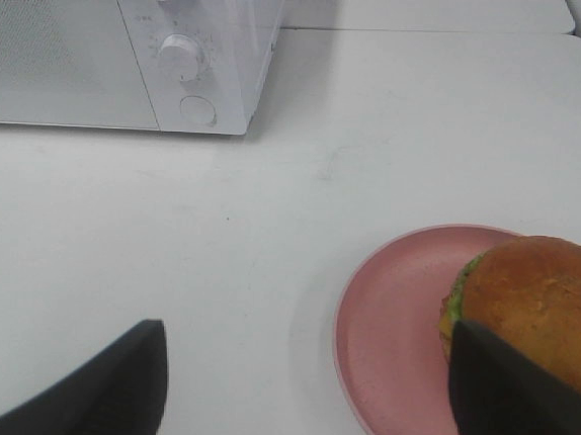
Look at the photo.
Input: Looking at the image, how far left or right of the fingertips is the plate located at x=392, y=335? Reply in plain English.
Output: From here, 6.4 cm to the right.
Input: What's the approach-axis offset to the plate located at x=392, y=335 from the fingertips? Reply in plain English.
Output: 21.4 cm forward.
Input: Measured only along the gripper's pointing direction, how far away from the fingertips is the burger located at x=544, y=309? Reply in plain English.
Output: The burger located at x=544, y=309: 13.7 cm.
